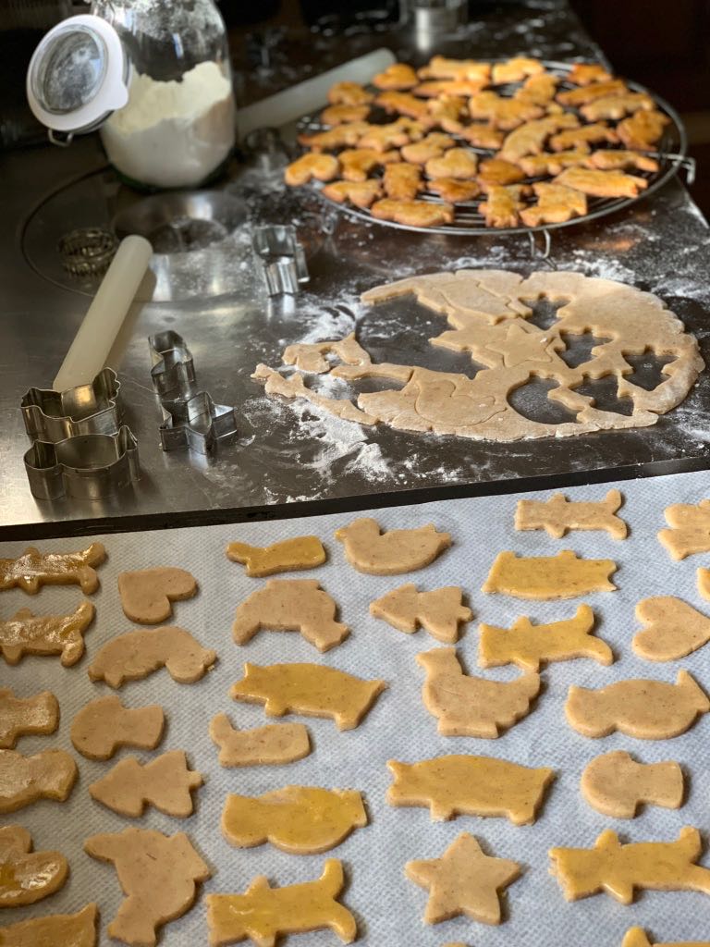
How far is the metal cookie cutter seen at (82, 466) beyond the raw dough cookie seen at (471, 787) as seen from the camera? 17.6 cm
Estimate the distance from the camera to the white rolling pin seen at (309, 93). 138.8 cm
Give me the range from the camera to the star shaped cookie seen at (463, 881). 78.1 cm
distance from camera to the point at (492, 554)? 92.7 cm
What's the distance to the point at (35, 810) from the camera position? 81.7 cm
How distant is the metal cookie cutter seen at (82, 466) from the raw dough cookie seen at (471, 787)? 31.7 cm
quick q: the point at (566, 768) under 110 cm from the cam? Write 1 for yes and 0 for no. 1
